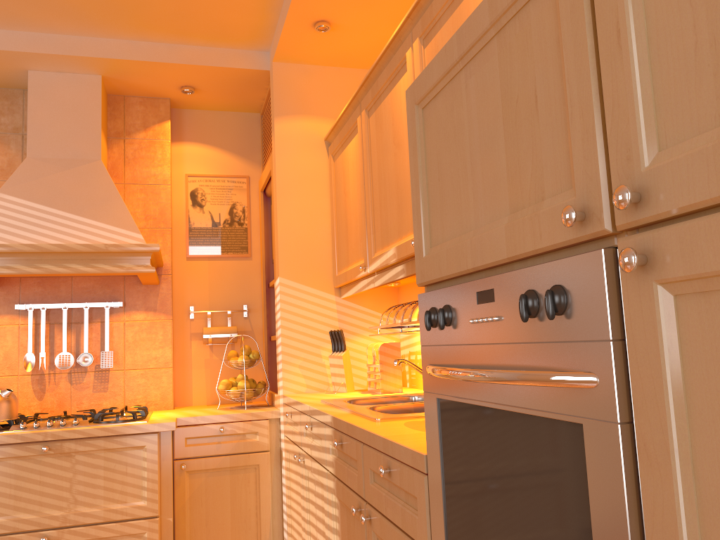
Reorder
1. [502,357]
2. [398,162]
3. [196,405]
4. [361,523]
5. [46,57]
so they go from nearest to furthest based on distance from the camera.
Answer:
[502,357] → [361,523] → [398,162] → [46,57] → [196,405]

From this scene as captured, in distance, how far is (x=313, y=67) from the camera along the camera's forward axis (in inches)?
125

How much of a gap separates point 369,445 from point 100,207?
2.01 m

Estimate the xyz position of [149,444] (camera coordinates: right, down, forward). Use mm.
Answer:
(-911, 756, 2697)

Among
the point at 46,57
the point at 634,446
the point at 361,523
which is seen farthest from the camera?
the point at 46,57

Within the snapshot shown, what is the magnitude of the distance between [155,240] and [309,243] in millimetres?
928

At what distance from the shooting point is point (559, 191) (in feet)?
2.58

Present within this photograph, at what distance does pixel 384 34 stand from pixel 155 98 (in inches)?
55.1

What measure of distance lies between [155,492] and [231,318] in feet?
3.76

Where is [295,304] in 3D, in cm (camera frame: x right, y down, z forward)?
(-31, 17, 300)

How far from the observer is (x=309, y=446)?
232 cm

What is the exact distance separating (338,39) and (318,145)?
516 mm

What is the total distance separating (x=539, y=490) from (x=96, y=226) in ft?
8.45

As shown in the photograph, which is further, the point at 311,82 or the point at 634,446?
the point at 311,82

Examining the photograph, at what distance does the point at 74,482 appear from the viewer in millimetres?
2611

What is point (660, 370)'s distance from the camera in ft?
2.00

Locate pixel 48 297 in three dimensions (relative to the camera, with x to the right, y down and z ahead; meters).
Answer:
(-1.61, 0.14, 3.21)

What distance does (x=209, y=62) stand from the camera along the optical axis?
314cm

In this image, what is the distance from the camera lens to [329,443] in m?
2.01

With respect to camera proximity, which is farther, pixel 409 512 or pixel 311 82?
pixel 311 82

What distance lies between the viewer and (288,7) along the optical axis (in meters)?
2.65

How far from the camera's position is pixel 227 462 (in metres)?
2.92

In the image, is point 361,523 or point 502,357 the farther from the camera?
point 361,523
